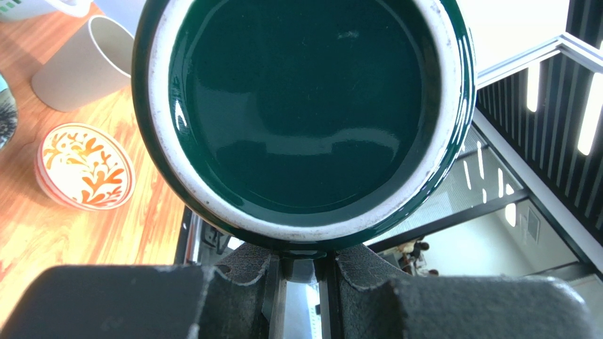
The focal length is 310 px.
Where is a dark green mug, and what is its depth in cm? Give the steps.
Position in the image: (304, 97)
Edge pixels: (140, 128), (468, 128)
Span in pixels = 468 − 140 = 328 px
Actual span ≈ 8.7 cm
Depth = focal length × actual span ÷ span in pixels = 310 × 8.7 ÷ 328 = 8.2 cm
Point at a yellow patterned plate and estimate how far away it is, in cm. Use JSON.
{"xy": [85, 168], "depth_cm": 40.2}
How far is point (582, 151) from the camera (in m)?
2.901
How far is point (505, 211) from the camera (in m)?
3.868
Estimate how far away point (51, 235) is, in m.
0.349
